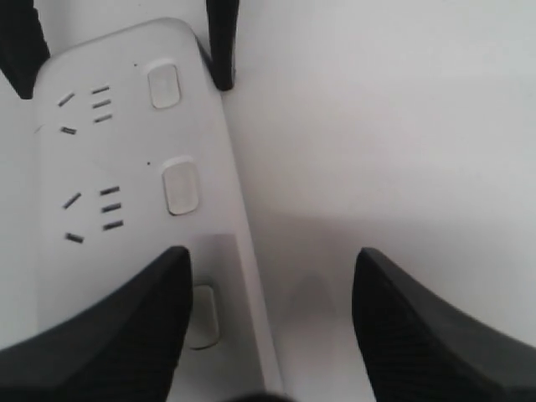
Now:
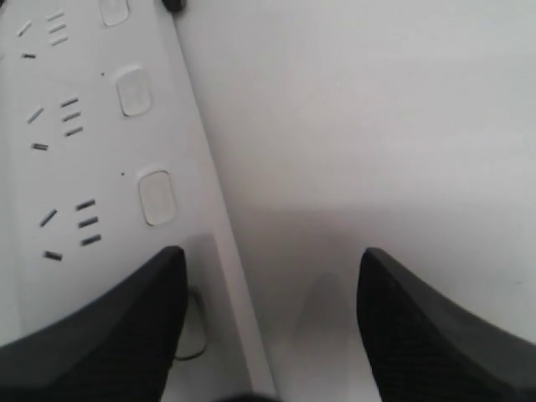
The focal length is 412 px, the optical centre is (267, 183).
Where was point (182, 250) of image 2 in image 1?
on the gripper
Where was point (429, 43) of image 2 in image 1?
[486, 160]
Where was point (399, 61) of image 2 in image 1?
[453, 175]
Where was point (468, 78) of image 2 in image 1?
[527, 203]
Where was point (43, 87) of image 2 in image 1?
[83, 175]
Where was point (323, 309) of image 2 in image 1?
out of view
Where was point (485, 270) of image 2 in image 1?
out of view
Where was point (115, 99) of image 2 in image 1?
[159, 199]
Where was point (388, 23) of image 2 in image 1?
[443, 132]
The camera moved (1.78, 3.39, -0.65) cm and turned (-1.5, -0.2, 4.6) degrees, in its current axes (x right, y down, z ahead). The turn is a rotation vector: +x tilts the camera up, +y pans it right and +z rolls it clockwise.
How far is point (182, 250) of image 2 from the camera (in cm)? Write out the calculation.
Same point in image 1: it moves with the camera, so can't triangulate
Depth by eye ≈ 11.4 cm
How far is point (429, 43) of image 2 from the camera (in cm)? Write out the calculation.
Same point in image 1: (486, 160)
Lens distortion: small
With the camera's turn undone = (486, 160) rotated by (1.5, 0.2, -4.6) degrees = (485, 131)
Parallax in y = 131 - 43 = 88 px
Pixels from centre = 131 - 183 = -52 px
Depth = (focal length * move down - pixels from centre * move ahead) / parallax = (412 * 3.39 - (-52) * (-0.65)) / 88 = (1396.68 - 33.8) / 88 = 1362.88 / 88 = 15.5 cm
